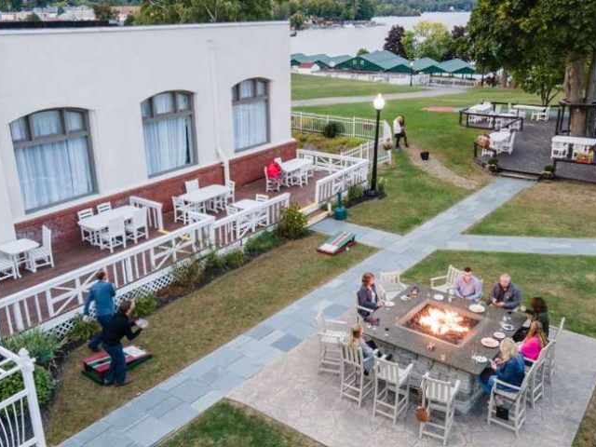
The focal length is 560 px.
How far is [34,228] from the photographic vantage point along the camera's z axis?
1322cm

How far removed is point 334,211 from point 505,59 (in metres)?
11.4

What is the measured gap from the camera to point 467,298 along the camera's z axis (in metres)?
10.3

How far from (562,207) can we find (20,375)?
16122mm

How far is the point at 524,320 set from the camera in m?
9.34

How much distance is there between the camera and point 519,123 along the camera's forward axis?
2817 centimetres

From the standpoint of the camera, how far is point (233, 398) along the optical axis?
884 cm

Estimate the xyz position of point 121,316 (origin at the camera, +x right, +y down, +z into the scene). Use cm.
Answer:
(-275, 145, 870)

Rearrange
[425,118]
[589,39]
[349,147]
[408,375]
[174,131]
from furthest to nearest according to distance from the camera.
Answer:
[425,118], [349,147], [589,39], [174,131], [408,375]

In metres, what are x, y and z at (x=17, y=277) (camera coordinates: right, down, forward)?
(-6.15, 1.17, 12.25)

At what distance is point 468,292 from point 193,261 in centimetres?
604

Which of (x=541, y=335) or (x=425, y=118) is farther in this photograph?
(x=425, y=118)

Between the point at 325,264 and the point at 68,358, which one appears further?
the point at 325,264

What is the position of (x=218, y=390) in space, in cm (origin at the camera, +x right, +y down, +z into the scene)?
(-129, 271, 904)

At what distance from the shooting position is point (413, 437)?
787 cm

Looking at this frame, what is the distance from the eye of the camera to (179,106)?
16.5m

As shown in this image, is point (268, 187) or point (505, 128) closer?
point (268, 187)

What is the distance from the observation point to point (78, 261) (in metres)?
13.1

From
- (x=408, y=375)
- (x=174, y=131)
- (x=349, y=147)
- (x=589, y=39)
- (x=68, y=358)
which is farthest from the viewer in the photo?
(x=349, y=147)

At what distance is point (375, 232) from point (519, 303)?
615 centimetres

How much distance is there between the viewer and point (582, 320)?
36.0ft

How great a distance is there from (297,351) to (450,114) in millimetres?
25378

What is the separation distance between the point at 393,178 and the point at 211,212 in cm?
766
